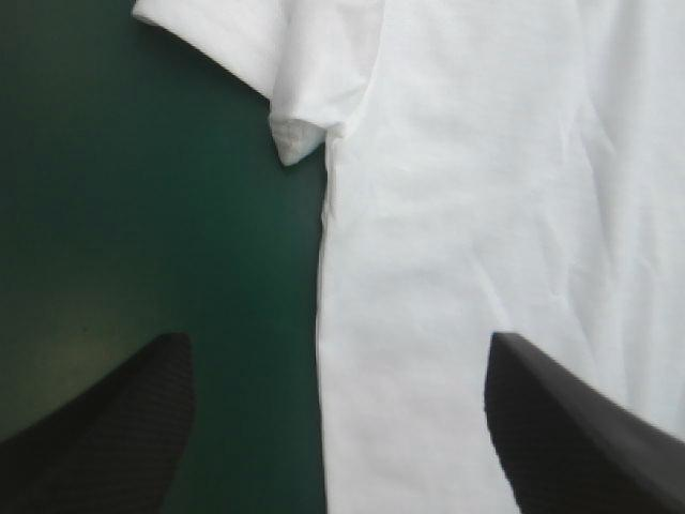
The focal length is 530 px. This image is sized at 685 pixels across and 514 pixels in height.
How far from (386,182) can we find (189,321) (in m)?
0.104

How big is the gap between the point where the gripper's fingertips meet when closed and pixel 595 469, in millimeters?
57

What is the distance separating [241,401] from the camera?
0.222m

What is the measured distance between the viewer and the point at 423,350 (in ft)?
0.749

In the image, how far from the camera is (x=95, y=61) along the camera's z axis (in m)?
0.235

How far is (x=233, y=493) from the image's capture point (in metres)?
0.218

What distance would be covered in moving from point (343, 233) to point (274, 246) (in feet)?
0.100

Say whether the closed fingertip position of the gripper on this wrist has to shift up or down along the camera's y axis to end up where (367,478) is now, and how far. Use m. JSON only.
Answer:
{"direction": "down", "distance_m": 0.072}

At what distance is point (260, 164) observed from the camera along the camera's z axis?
0.768 ft

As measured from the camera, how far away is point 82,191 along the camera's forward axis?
22.8 cm

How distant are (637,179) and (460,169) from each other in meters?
0.081

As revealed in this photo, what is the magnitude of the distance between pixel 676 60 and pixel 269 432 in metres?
0.250

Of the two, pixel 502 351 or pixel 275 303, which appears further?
pixel 275 303

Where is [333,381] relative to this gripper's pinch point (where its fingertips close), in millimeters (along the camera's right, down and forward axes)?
(-4, 33, 105)

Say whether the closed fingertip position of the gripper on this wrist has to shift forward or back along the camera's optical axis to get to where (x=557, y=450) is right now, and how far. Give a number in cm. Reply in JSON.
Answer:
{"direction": "back", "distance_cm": 3.3}

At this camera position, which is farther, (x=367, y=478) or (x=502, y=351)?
(x=367, y=478)

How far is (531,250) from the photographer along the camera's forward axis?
0.237 m

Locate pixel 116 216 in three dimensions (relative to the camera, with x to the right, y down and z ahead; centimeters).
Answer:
(-9.5, -0.6, 22.8)

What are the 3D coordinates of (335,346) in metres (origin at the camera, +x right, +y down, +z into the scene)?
(-0.001, 0.050, 0.226)

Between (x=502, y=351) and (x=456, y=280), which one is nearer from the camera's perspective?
(x=502, y=351)

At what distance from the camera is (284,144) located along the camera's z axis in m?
0.222

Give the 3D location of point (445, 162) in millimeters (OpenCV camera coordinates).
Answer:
(49, -31, 239)

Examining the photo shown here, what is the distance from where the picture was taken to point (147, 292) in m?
0.225

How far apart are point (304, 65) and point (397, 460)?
0.546ft

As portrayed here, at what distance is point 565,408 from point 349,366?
147 mm
